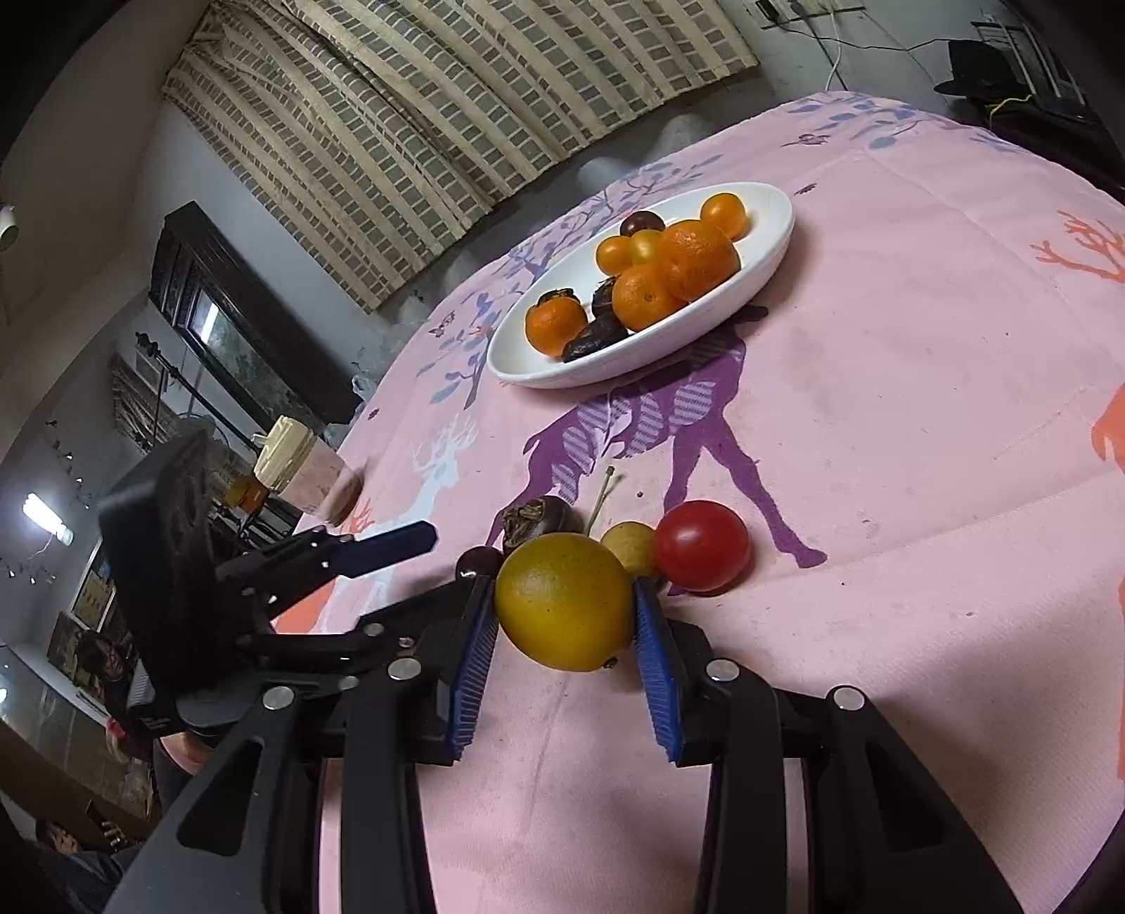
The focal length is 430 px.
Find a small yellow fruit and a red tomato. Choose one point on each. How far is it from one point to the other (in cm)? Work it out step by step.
Small yellow fruit: pixel (564, 595), depth ≈ 10.6 cm
Red tomato: pixel (704, 547), depth ≈ 12.5 cm
Offset in the image plane ≈ 4.3 cm
Depth offset = 12.5 - 10.6 = 1.9 cm
Straight-line distance = √(offset in the image plane² + depth offset²) = √(4.3² + 1.9²) = 4.7 cm
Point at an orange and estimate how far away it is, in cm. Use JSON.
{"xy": [697, 258], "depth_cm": 18.0}
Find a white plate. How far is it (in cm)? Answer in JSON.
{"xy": [513, 360], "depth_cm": 32.7}
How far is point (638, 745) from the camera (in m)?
0.12
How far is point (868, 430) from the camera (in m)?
0.13
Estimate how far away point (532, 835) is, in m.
0.11
